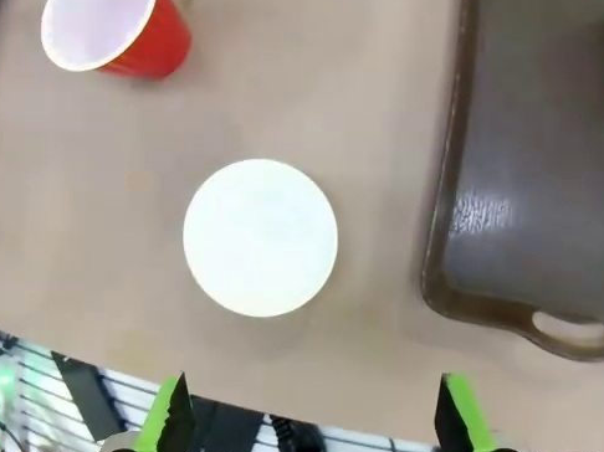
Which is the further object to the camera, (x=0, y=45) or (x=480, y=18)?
(x=0, y=45)

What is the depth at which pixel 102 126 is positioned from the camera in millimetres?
384

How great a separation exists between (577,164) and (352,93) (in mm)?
195

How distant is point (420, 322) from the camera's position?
0.353 meters

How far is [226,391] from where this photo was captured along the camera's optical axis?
382 mm

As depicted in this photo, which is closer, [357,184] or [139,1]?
[139,1]

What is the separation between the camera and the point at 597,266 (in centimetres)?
32.4

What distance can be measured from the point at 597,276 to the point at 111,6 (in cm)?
43.8

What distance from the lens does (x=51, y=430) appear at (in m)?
0.585

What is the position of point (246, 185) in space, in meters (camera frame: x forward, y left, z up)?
(0.320, 0.039, 0.029)

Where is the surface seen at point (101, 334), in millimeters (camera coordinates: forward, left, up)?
(398, 195, -102)

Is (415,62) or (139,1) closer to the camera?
(139,1)

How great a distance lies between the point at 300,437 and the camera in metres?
0.506

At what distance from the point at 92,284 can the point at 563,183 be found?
1.404 feet

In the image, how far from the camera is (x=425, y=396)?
356mm

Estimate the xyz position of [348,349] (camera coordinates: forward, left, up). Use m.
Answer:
(0.363, -0.039, -0.102)

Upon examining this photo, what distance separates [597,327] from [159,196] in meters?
0.398

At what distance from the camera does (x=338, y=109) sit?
0.353 m

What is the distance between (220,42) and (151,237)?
0.591 ft

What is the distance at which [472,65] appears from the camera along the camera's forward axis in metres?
0.330

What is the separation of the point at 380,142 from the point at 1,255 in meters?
0.402
